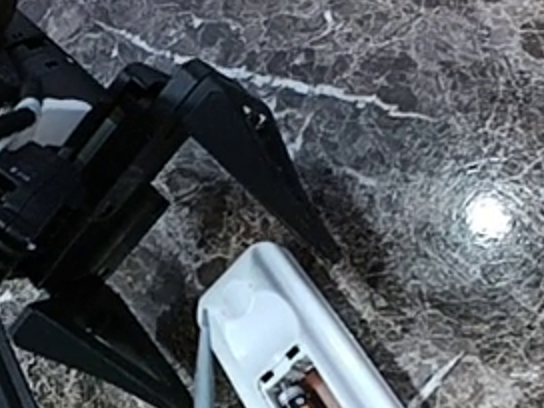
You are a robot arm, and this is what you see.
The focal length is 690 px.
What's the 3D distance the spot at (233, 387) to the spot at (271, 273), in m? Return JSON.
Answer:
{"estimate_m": 0.053}
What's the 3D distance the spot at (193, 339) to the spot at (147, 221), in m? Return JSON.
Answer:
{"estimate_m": 0.058}
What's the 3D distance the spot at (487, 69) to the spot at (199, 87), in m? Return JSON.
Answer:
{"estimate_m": 0.119}
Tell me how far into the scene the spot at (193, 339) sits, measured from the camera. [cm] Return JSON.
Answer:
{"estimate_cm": 30.5}
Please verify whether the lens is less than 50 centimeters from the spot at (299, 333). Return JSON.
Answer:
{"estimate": true}
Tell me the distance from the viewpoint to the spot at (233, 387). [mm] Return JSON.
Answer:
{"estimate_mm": 282}
